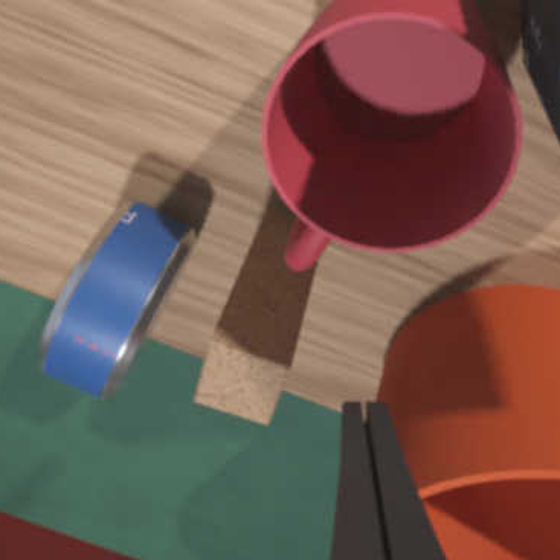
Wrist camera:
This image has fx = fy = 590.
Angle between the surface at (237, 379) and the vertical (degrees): 90°
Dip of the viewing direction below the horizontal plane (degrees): 50°
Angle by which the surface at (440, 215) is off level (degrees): 90°
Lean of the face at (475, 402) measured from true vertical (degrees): 2°
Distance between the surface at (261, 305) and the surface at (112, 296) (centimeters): 5.7 cm
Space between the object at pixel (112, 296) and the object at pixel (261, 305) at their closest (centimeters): 2.4 cm
